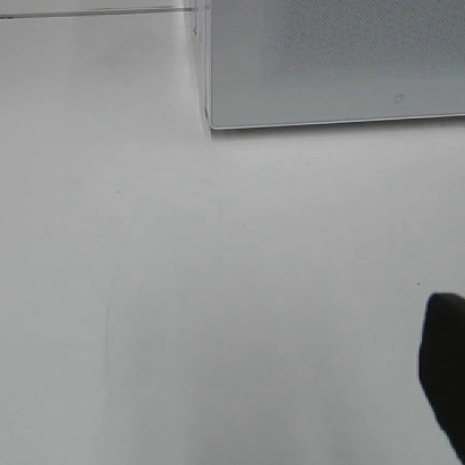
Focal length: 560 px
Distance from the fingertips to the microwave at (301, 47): 0.395 metres.
